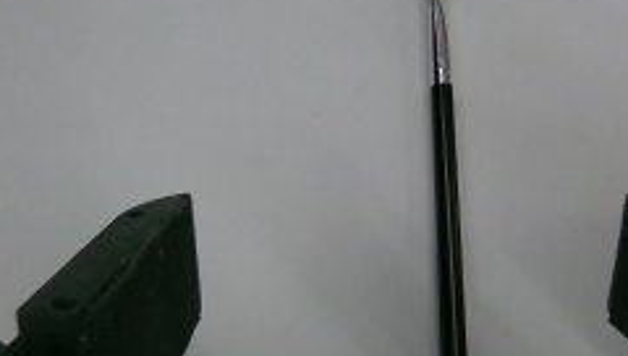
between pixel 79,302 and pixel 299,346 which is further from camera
Pixel 299,346.
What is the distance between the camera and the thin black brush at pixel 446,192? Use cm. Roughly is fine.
Roughly 17 cm.
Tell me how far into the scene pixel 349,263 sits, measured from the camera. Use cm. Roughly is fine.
Roughly 17 cm.
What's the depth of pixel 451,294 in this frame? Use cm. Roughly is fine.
Roughly 16 cm.
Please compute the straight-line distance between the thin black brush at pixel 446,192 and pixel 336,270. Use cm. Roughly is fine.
Roughly 4 cm.
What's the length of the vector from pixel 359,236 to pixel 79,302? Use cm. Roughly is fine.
Roughly 11 cm.
